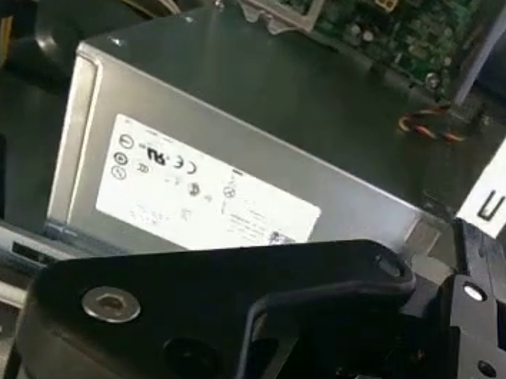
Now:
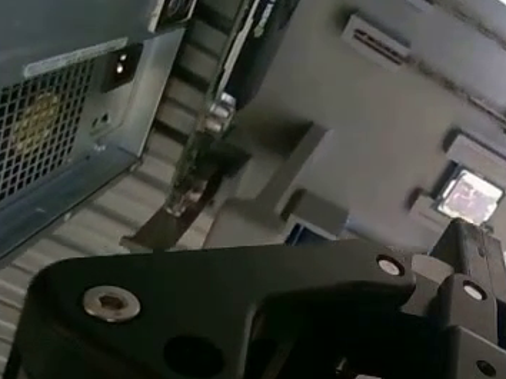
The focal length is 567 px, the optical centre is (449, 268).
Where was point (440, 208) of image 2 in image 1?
out of view
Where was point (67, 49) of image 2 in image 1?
hidden
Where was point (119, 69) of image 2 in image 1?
hidden
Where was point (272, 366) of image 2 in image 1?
on the gripper
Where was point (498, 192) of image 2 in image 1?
out of view
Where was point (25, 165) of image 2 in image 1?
hidden
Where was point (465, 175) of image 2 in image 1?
out of view
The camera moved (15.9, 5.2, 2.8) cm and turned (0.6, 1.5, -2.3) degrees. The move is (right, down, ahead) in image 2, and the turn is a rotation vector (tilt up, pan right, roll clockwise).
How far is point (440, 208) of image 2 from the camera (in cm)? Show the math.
Same point in image 1: out of view, so can't triangulate
Depth: about 36.5 cm
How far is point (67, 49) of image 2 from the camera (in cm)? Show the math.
Same point in image 1: hidden, so can't triangulate
Depth: about 21.6 cm
